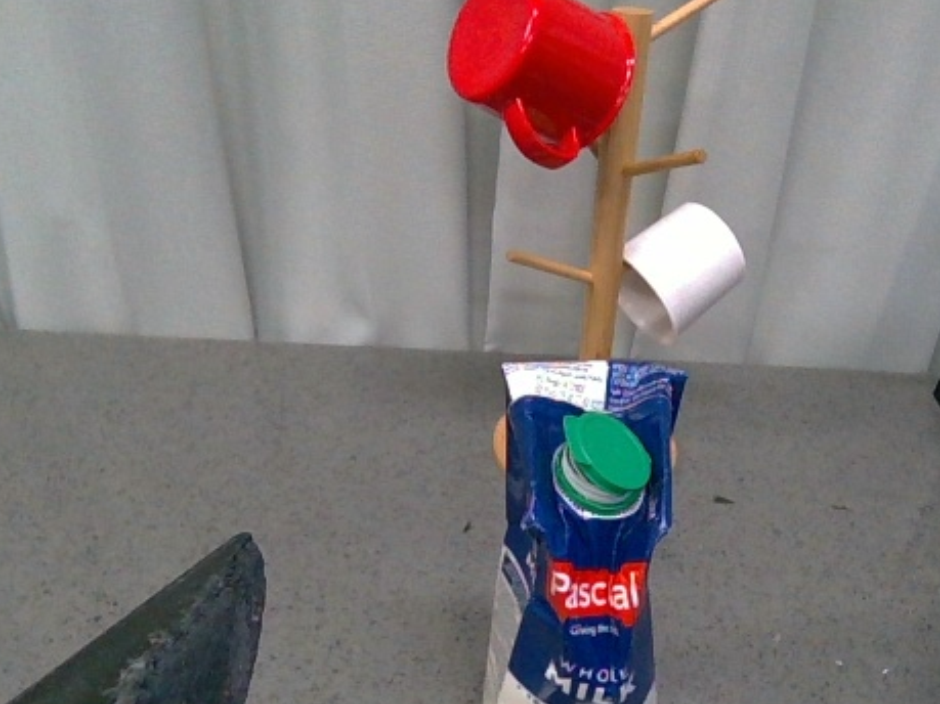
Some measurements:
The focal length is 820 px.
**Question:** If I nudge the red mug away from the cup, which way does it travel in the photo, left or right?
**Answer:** left

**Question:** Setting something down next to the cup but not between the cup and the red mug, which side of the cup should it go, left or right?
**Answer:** right

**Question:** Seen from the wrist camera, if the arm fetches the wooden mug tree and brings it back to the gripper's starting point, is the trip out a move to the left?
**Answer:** no

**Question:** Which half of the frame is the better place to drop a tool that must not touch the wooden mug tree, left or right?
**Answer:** left

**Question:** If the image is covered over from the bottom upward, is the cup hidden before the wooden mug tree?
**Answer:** yes

